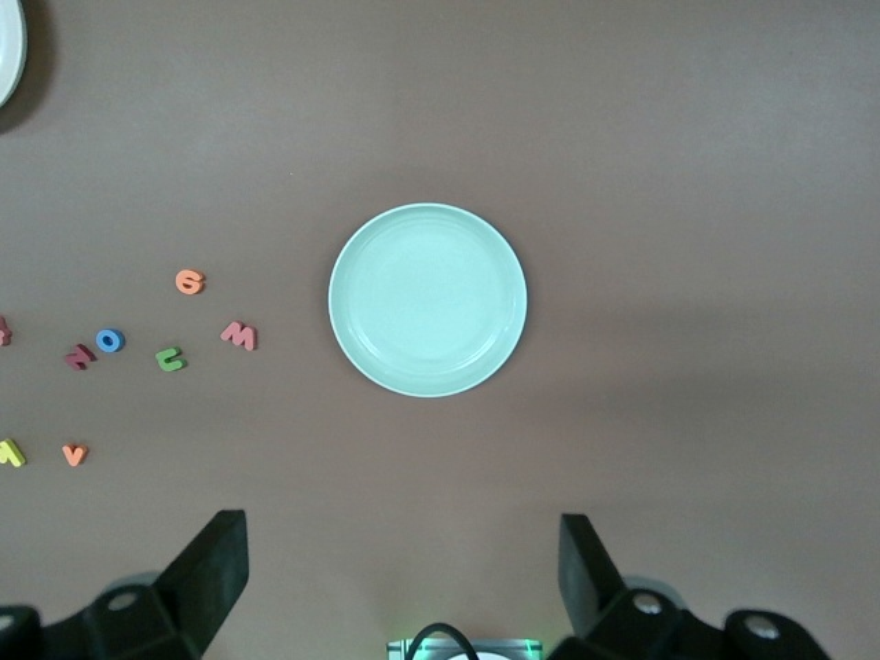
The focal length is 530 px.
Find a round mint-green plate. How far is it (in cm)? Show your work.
Location: (426, 281)
Endpoints: (329, 300), (525, 300)
Span in the image = 525 - 329 = 196 px
True span ~ 19.8 cm
Distance = focal length * true span / span in the image = 530 * 19.8 / 196 = 53.5 cm
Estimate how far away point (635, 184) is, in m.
0.53
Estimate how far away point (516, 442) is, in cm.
60.0
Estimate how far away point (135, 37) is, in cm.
49.9
